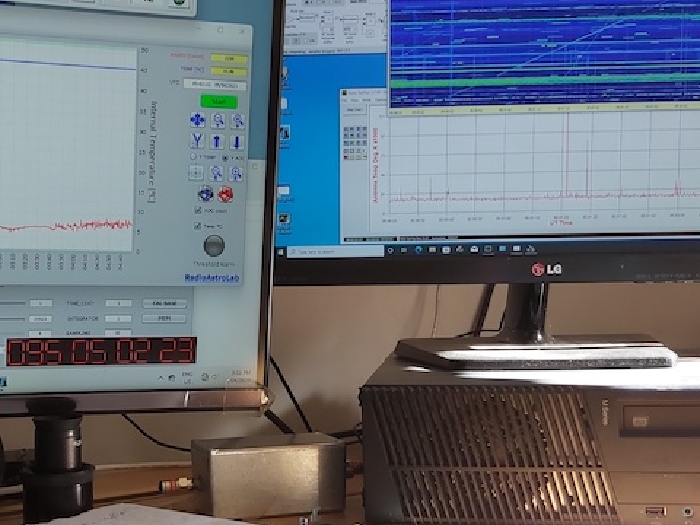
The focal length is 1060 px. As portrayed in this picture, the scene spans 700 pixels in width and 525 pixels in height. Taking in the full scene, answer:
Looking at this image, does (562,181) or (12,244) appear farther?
(562,181)

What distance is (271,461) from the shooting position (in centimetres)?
97

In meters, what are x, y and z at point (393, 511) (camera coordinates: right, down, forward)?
(0.04, 0.22, 0.93)

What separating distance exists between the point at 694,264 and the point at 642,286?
0.69 metres

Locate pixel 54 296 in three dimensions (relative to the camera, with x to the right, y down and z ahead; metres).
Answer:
(-0.26, 0.03, 0.92)

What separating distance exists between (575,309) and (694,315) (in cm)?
26

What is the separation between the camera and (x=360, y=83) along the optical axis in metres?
1.07

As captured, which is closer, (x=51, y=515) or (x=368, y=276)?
(x=51, y=515)

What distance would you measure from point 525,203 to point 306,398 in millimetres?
468

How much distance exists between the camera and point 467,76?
1.07 m

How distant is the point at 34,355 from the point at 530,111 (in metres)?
0.53

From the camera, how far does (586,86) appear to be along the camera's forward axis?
1.08m

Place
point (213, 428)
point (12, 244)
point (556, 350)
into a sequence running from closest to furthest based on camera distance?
point (12, 244) < point (556, 350) < point (213, 428)

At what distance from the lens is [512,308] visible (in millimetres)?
1169

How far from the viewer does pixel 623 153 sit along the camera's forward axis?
3.55 feet

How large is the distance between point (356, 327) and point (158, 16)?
63 cm

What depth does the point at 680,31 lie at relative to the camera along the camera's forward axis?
1.09 metres

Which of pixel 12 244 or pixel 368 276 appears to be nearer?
pixel 12 244

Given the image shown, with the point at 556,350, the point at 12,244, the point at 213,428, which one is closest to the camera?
the point at 12,244

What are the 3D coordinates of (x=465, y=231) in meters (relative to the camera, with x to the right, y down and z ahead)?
(0.11, -0.03, 1.08)

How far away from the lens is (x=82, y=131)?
36.2 inches

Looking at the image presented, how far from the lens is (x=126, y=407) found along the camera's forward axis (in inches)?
37.2

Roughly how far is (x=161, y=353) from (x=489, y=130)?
39 cm
